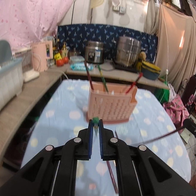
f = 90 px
Let me know the depth of the green chopstick located at 95,120.
4.8 in.
Quick one: depth of the point at 142,121?
15.5 in.
How far back from the lens is the point at 78,65?
30.7 in.
Compute the depth of the point at 93,18 in camera coordinates.
38.0 in.
From where this photo was taken, how far away is the point at 37,98?
14.4 in.
Checking: how far is the point at 76,87 from my camera right now?
22.0 in.
Check whether the distance from the camera to the point at 128,124 exceeds 30 in.
No.
depth of the point at 44,79
20.7 in.
